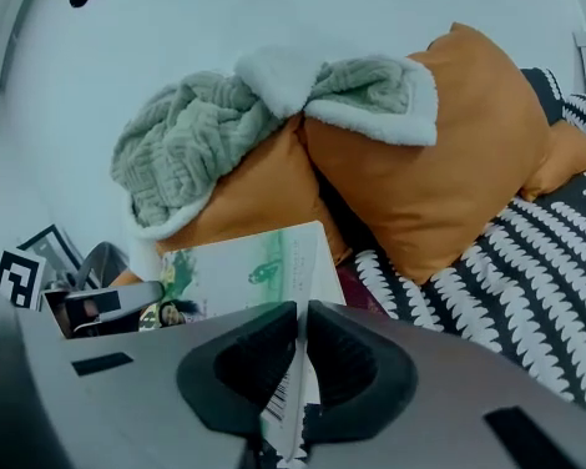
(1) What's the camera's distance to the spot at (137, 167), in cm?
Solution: 30.3cm
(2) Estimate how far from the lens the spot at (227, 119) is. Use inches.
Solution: 10.5in
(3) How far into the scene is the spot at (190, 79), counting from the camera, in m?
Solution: 0.245m
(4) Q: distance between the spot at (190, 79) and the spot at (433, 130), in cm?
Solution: 40.7cm
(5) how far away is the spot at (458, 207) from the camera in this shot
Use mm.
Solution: 224mm
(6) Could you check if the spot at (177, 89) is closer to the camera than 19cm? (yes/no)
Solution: no
